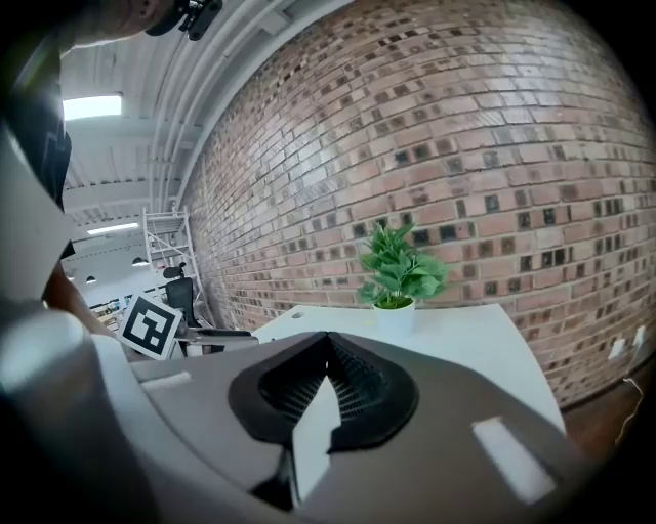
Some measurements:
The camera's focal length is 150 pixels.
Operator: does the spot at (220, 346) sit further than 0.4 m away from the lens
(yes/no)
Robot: no
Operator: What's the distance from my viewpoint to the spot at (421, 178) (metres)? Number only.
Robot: 0.375
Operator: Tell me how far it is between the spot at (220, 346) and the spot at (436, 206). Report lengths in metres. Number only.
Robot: 0.559
